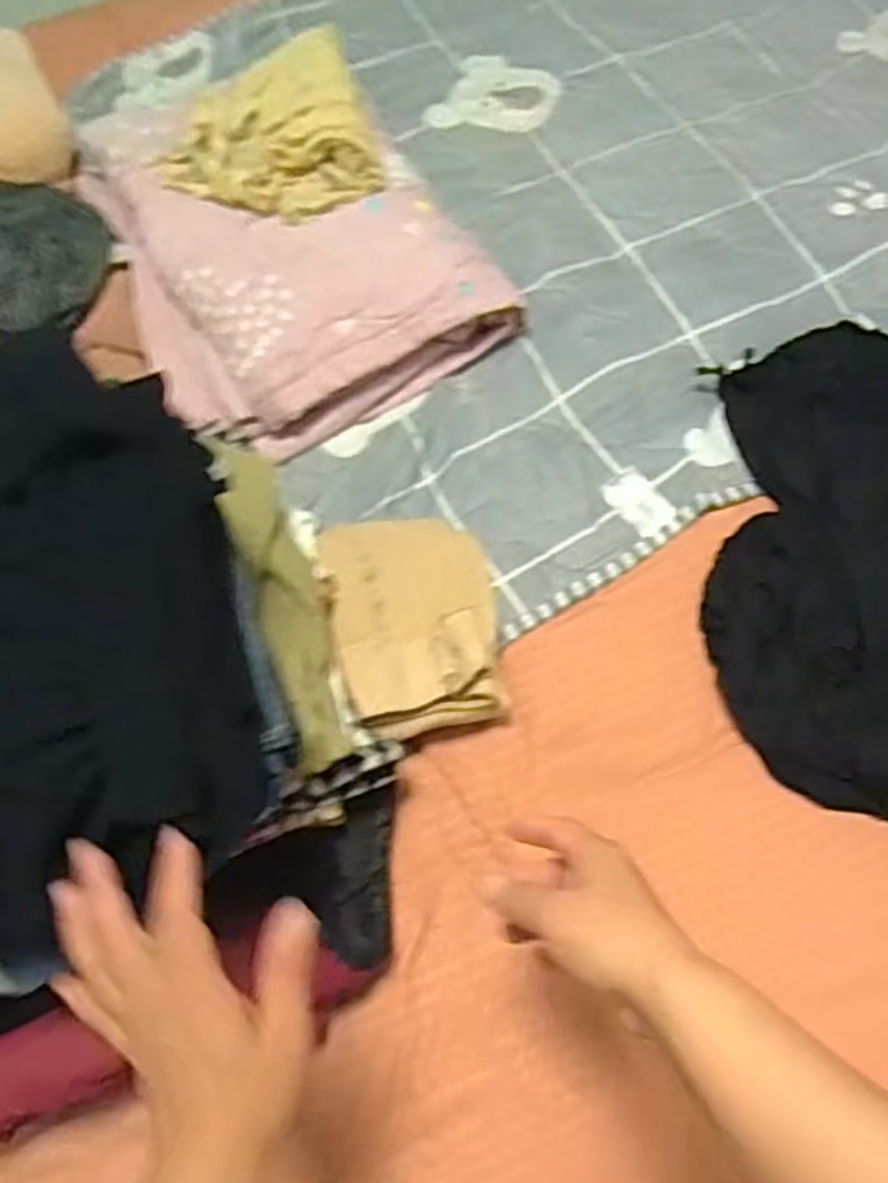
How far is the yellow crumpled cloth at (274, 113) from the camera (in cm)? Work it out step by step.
Opposite edges: (165, 182), (364, 100)
Physical span: about 21.8 cm
Apparent span = sqrt((364 - 165)^2 + (182 - 100)^2) = 215 px
Focal length: about 880 px
Depth = focal length * physical span / apparent span = 880 * 21.8 / 215 = 89.2 cm
